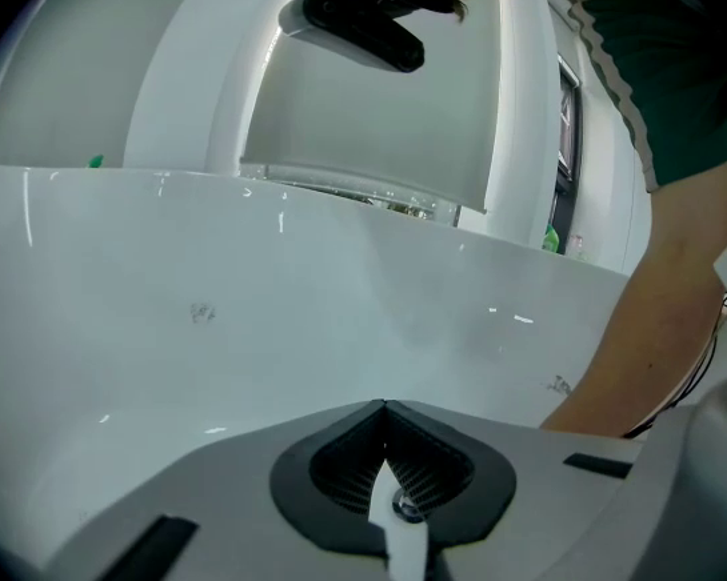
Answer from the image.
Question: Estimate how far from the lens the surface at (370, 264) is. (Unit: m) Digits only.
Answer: 0.329

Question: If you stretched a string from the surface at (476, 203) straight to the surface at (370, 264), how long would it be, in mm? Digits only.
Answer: 516

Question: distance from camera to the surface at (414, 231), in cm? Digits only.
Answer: 31.8

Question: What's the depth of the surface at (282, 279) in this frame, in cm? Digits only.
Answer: 30.0

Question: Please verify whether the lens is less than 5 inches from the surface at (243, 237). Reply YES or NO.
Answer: NO

